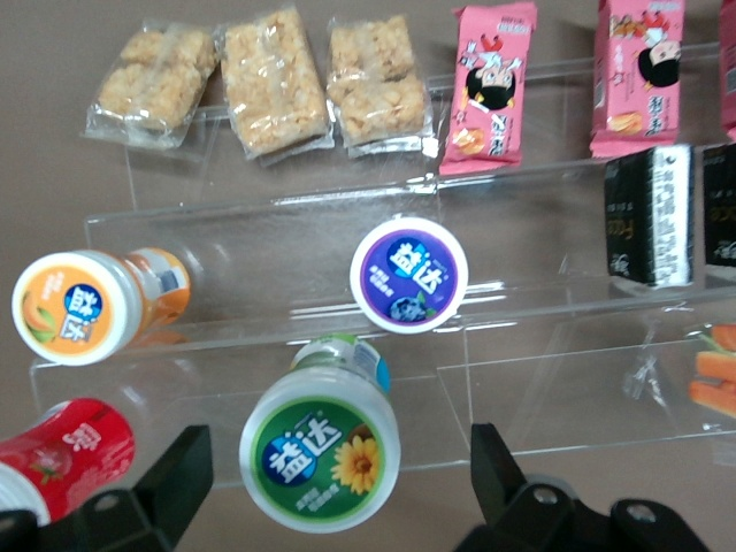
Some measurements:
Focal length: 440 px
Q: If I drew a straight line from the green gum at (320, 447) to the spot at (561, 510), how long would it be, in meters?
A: Close to 0.081 m.
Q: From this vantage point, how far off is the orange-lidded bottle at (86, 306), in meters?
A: 0.207 m from the camera.
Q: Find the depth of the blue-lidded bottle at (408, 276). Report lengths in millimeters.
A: Somewhere near 205 mm.
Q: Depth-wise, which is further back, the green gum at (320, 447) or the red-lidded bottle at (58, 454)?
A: the red-lidded bottle
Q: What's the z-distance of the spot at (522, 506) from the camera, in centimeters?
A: Roughly 9.2 cm.
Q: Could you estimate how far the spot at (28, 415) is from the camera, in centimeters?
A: Somewhere near 38.9 cm.
